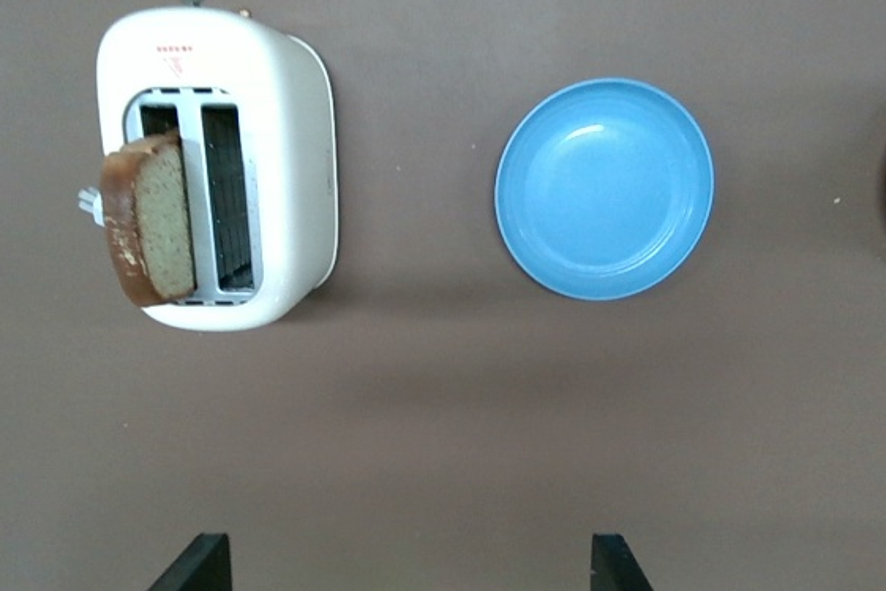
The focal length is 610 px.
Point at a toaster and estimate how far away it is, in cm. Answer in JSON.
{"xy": [237, 86], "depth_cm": 40.2}
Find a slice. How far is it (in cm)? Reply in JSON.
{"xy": [147, 222], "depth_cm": 37.2}
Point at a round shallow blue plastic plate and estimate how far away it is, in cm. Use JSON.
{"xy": [607, 166], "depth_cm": 56.4}
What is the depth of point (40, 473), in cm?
67.2
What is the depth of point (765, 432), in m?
0.643
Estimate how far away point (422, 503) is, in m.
0.673
